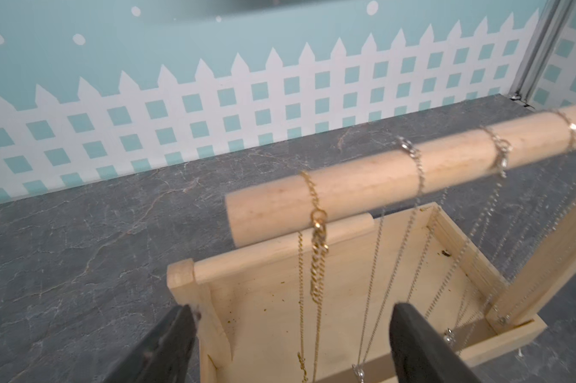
Query: Before approaching the jewelry display stand near (x=236, y=376), how far must I move horizontally and vertically to be lined up?
Result: 4.5 centimeters left and 20.2 centimeters down.
Query: Give me the fingertip distance to the dowel rail near (x=268, y=209).
Result: Approximately 3.6 centimeters.
Query: How much further along its pointing direction must the tool tip go to reach the level of the jewelry display stand near (x=236, y=376)?
Result: Still 9.2 centimeters.
